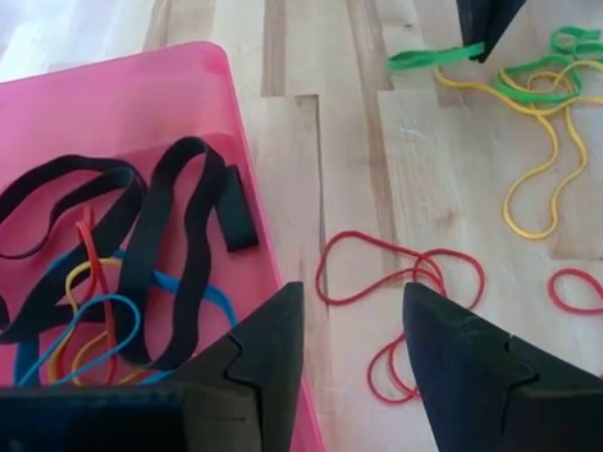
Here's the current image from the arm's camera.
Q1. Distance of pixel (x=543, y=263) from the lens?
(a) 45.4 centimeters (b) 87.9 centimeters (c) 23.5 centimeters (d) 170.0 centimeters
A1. c

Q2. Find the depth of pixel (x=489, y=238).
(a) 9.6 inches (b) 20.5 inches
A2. a

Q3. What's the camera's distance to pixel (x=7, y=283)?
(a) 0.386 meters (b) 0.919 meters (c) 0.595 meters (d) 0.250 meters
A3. d

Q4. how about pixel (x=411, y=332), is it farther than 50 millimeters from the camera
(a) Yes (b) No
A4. a

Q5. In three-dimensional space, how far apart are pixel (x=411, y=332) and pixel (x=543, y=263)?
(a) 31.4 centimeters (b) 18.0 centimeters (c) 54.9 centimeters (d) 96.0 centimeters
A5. b

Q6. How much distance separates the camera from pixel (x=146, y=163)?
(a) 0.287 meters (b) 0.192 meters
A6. a

